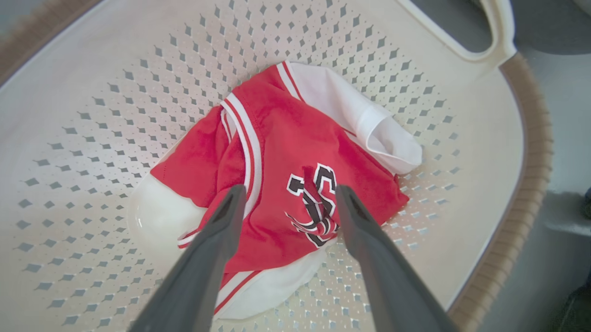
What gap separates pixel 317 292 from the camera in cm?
18.8

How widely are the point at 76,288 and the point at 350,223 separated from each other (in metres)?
0.195

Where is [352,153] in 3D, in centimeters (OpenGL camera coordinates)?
(4.7, 1.8, -18.7)

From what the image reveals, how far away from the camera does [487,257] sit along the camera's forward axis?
104 mm

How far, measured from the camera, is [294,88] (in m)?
0.227

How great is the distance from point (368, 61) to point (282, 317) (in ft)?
0.766

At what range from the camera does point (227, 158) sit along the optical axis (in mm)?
210

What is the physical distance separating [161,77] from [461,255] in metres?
0.248

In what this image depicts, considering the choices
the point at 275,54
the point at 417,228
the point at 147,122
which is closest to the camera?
the point at 417,228

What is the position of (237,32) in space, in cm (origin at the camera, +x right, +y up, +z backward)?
(-5.4, 13.3, -20.7)

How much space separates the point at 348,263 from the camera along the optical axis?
186 millimetres

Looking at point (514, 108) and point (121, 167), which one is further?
point (121, 167)

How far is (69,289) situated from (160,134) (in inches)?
5.85

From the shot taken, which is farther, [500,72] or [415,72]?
[415,72]

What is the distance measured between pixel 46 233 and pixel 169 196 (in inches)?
4.29

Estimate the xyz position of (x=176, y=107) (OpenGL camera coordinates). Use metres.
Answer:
(-0.119, 0.068, -0.221)

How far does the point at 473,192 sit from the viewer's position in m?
0.136

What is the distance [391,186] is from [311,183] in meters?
0.069

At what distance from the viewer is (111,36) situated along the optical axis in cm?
13.6

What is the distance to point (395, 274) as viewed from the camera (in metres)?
0.061

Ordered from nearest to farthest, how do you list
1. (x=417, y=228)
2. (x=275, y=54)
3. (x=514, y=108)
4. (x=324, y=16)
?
(x=514, y=108) < (x=417, y=228) < (x=324, y=16) < (x=275, y=54)

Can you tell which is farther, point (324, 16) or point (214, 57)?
point (214, 57)

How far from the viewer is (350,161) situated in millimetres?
189
